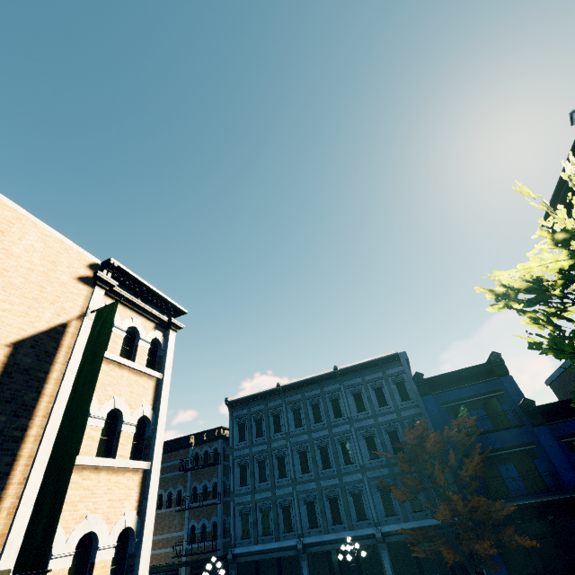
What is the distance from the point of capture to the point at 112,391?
7668 mm

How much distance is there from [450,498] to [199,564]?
1839cm

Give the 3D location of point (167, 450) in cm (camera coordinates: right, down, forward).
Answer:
(-1105, 1502, 2648)

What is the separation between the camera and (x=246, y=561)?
1897 cm

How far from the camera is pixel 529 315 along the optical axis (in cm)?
860

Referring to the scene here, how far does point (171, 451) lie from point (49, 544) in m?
25.3

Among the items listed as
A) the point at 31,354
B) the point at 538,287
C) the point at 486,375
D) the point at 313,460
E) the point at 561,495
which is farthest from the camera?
the point at 313,460

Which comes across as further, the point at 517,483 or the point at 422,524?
the point at 422,524

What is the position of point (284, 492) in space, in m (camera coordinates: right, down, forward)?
(-0.22, 14.38, 20.14)

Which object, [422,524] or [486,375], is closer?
[422,524]

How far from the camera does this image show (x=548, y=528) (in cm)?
1441

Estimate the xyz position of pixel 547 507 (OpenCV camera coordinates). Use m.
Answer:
(13.24, 11.18, 14.63)

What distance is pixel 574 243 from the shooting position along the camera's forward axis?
776 cm

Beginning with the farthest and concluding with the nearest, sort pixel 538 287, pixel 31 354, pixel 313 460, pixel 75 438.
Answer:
pixel 313 460, pixel 538 287, pixel 31 354, pixel 75 438

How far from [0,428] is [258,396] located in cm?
2034

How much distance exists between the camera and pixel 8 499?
503 cm

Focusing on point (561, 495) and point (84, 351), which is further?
point (561, 495)

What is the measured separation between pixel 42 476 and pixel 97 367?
2.12 m

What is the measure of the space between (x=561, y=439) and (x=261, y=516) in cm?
1892

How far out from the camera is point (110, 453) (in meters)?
7.22

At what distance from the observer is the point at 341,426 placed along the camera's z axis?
2094 centimetres

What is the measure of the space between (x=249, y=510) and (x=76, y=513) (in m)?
18.4

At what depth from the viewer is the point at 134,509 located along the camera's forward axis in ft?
23.3
